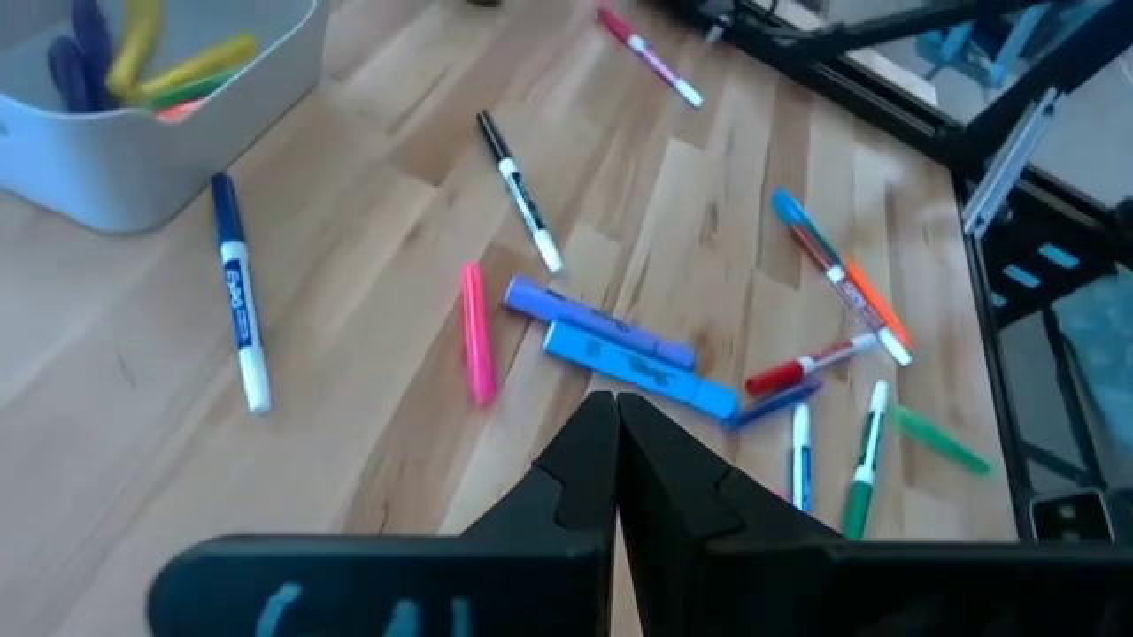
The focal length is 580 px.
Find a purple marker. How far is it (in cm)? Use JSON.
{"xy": [528, 298], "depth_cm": 32.8}
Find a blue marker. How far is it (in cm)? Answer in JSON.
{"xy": [231, 232], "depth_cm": 28.7}
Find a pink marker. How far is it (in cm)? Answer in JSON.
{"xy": [478, 347], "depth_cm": 30.5}
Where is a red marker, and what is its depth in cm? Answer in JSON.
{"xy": [785, 374], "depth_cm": 37.3}
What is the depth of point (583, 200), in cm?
40.3
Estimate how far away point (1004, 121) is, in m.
0.588
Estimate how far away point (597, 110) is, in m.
0.463
